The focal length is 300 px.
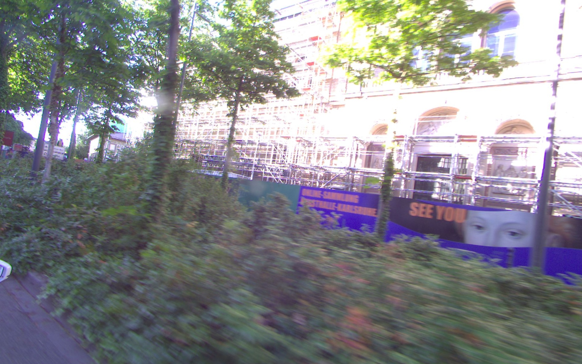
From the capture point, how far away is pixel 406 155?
17118 millimetres

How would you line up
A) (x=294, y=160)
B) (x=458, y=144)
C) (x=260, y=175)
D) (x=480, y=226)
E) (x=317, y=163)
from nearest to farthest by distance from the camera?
(x=480, y=226)
(x=458, y=144)
(x=317, y=163)
(x=294, y=160)
(x=260, y=175)

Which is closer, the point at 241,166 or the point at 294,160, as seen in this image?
the point at 294,160

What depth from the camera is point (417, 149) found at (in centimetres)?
1968

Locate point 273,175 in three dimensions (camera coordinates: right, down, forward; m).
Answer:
(-1.59, -0.56, 27.64)

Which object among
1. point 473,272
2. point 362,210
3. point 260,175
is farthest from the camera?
point 260,175

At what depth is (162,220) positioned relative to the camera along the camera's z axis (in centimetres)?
452

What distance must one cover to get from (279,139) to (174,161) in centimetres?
1912

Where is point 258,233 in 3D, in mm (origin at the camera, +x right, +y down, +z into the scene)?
(-618, 931, 5615)

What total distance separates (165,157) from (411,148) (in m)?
18.7

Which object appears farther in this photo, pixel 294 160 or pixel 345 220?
pixel 294 160

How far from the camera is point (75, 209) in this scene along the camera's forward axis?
15.2 ft

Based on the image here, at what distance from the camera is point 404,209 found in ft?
27.6

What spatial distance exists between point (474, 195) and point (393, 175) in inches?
385

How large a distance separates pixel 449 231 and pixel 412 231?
909mm

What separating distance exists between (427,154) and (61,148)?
29.0 m

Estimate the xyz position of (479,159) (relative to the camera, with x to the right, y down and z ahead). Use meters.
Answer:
(9.90, -1.13, 15.74)

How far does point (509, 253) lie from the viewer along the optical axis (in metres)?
6.87

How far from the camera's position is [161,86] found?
383 cm

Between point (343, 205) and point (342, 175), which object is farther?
point (342, 175)

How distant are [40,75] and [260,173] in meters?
17.2

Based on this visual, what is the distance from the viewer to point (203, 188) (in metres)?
9.81

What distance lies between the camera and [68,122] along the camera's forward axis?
2729 centimetres
